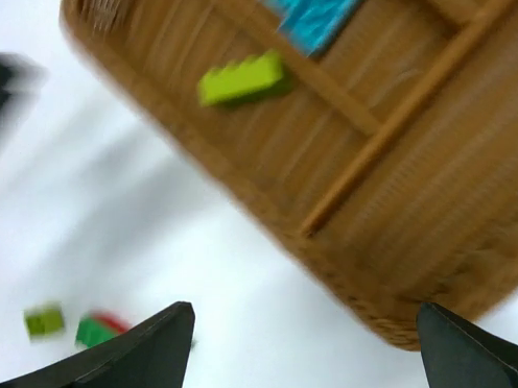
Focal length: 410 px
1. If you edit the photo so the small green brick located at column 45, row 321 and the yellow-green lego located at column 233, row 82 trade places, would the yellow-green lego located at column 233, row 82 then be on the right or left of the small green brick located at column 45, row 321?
Left.
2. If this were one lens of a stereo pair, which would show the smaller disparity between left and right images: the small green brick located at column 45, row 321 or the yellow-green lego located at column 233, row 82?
The small green brick.
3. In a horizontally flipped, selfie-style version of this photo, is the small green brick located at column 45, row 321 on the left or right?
Right.
